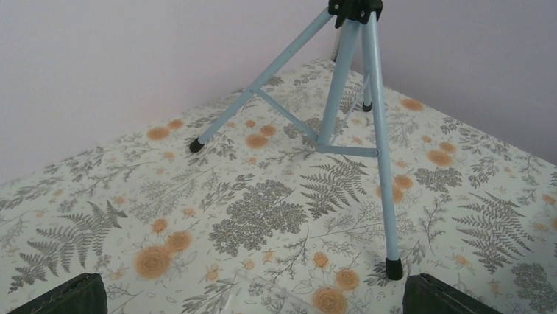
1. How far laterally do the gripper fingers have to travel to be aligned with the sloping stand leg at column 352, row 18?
That's 110 millimetres to the right.
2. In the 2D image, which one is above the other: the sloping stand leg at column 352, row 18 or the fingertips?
In the 2D image, the sloping stand leg at column 352, row 18 is above the fingertips.
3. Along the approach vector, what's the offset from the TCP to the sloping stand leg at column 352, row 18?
Estimated 325 millimetres.
